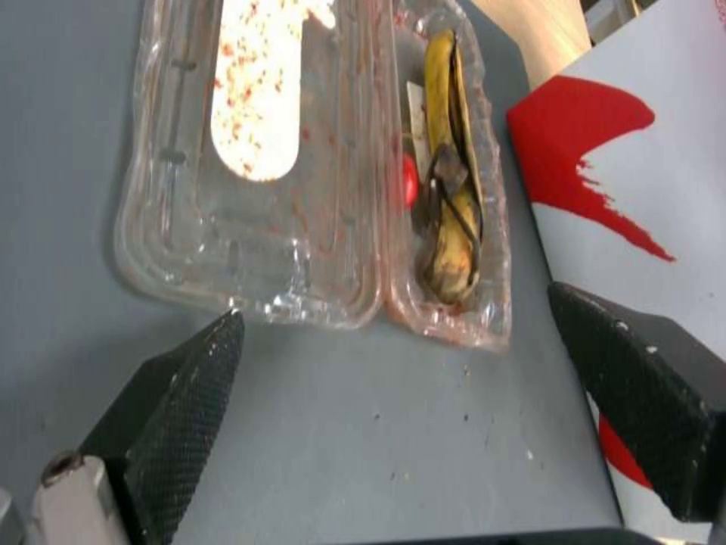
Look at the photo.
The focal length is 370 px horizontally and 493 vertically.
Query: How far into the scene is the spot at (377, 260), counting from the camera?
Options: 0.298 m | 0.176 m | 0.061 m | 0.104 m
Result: 0.176 m
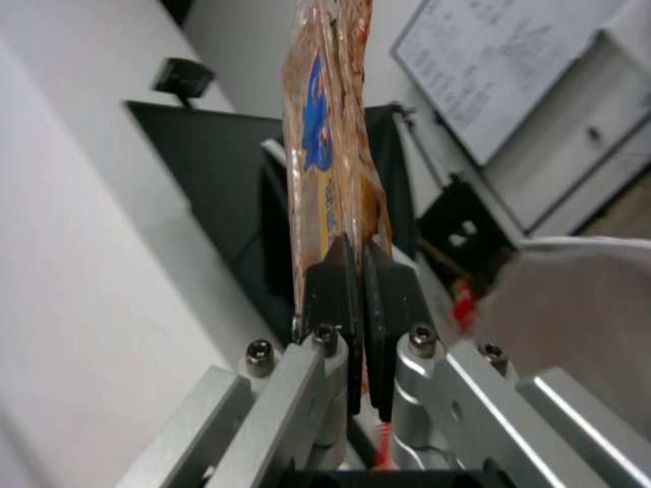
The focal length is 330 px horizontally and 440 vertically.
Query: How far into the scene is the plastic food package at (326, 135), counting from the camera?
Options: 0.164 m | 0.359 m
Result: 0.164 m
